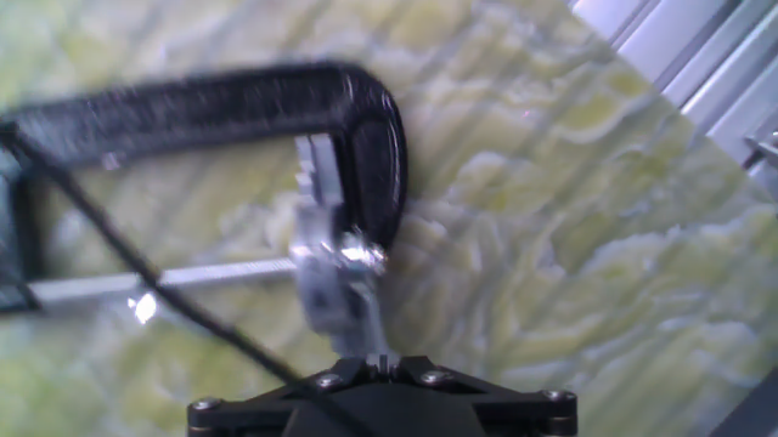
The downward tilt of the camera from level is 80 deg.
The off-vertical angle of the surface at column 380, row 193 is 85 deg.
